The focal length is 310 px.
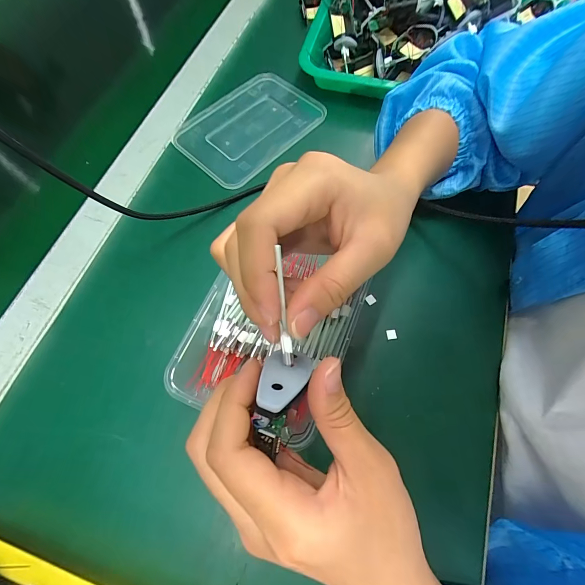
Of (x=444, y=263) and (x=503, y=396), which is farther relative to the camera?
(x=444, y=263)

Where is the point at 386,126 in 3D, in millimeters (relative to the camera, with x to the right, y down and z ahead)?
(89, -158, 298)

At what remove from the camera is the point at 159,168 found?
36.1 centimetres

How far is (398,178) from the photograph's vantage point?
7.32 inches

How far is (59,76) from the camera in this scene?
3.544ft

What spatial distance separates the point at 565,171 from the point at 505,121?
0.191 feet

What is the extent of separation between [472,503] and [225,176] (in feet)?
1.235

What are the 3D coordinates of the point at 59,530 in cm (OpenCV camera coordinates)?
(-16.7, 17.1, 22.5)

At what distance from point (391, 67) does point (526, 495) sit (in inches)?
17.64

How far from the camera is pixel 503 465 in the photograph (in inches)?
10.25

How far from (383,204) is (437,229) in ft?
0.612

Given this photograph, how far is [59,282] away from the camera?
305 millimetres

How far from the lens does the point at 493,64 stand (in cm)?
22.8

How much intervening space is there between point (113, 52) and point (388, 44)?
1.032 metres

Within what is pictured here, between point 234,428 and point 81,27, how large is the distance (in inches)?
51.26

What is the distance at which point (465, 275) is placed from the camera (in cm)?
30.6

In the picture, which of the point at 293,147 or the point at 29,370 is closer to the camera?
the point at 29,370

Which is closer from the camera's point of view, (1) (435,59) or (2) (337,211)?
(2) (337,211)

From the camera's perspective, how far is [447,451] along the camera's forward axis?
0.819ft

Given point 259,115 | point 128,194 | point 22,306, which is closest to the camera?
point 22,306

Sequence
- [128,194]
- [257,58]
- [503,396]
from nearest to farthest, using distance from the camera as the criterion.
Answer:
[503,396] < [128,194] < [257,58]

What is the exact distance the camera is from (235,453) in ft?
0.409

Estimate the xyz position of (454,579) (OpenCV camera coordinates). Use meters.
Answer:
(0.113, 0.200, 0.218)
